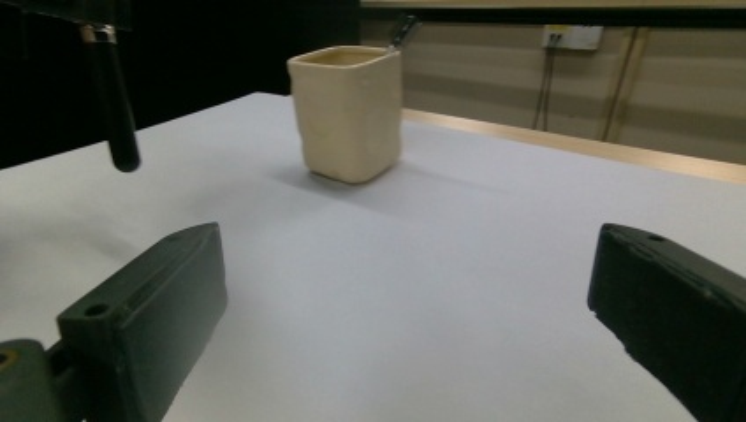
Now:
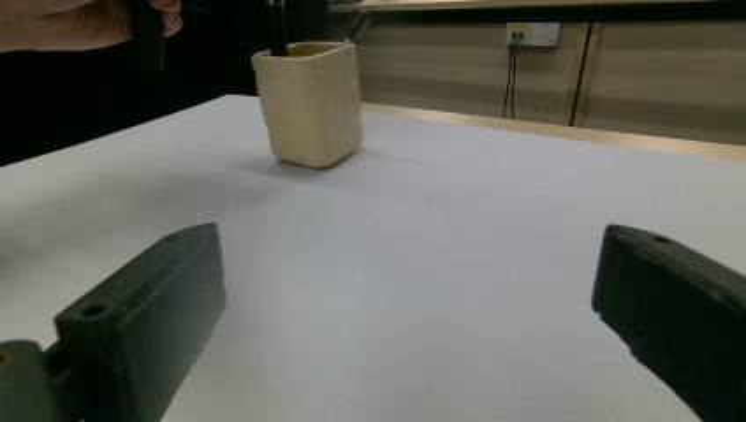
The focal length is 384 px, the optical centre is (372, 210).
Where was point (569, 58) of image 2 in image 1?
[609, 63]
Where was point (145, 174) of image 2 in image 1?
[171, 179]
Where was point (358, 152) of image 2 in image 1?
[394, 166]
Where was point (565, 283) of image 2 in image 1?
hidden
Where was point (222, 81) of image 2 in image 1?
[251, 76]
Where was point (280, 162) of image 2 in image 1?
[312, 174]
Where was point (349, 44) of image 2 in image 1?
[394, 52]
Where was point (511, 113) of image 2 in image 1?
[543, 122]
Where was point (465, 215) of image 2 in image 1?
[517, 251]
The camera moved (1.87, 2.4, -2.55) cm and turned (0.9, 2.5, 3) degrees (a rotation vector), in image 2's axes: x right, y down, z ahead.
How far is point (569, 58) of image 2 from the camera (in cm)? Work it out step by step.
Same point in image 1: (609, 63)
Lens distortion: small
Without the rotation = (609, 63) rotated by (-0.9, -2.5, -3) degrees = (578, 62)
Shift in x = 578 − 569 = 9 px, too small to triangulate
Depth ≈ 130.8 cm
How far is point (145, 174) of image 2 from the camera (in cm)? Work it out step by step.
Same point in image 1: (171, 179)
Lens distortion: small
Without the rotation = (171, 179) rotated by (-0.9, -2.5, -3) degrees = (148, 196)
Shift in y = 196 − 174 = 22 px
Pixels from centre = 196 − 210 = -14 px
Depth = (focal length × move down − pixels from centre × move ahead) / shift = (384 × 2.4 − (-14) × (-2.55)) / 22 = (921.6 − 35.7) / 22 = 885.9 / 22 = 40.3 cm
